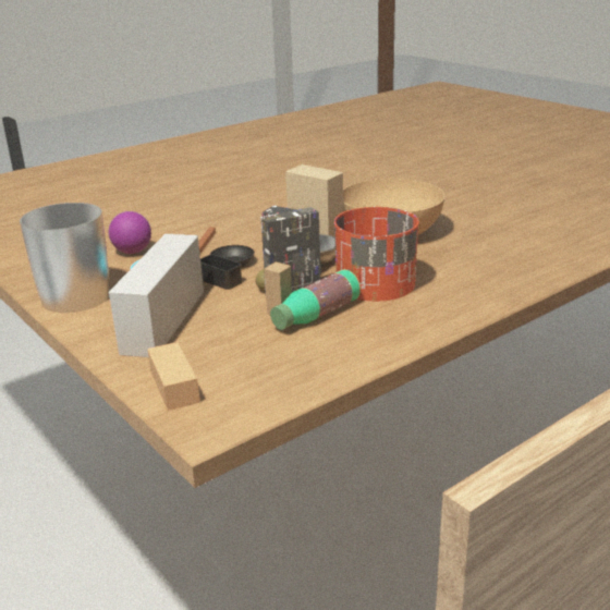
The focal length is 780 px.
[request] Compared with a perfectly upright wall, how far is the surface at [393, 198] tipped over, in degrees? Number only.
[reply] 31
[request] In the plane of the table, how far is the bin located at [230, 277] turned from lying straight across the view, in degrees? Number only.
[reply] 40
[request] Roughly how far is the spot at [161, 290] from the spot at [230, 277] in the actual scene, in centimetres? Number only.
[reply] 17
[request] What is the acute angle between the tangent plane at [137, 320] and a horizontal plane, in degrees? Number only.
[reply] 90
